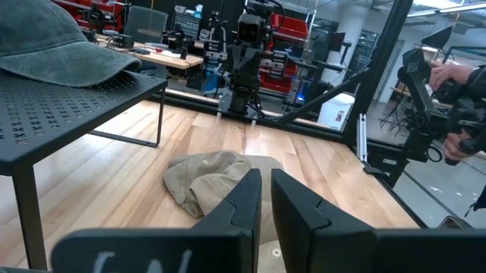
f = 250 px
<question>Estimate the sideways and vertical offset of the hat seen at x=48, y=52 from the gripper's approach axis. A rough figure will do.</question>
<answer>Move 27 cm to the left and 5 cm up.</answer>
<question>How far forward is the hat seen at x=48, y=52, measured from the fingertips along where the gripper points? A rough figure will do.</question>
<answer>About 24 cm along the axis.</answer>
